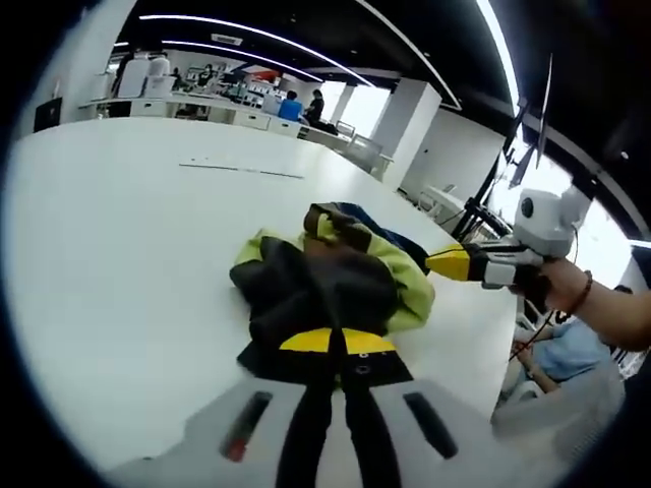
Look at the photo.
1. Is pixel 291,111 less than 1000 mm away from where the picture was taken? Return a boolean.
False
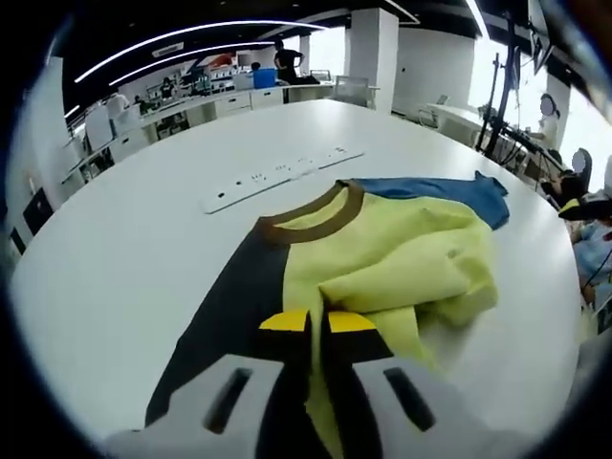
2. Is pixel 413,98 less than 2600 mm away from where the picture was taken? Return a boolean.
False
